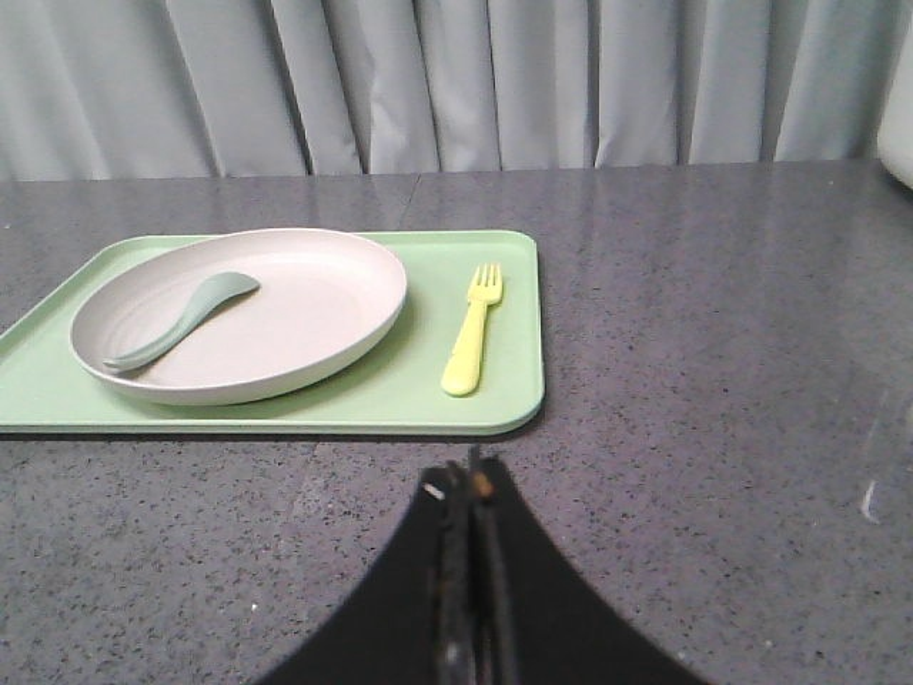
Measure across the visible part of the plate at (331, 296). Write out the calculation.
True span ≈ 21.8 cm
Edge pixels: (75, 355), (405, 279)
Span in pixels = √((405 - 75)² + (355 - 279)²) = 339 px
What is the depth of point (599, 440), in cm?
38.5
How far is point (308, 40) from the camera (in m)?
0.735
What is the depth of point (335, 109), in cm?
77.6
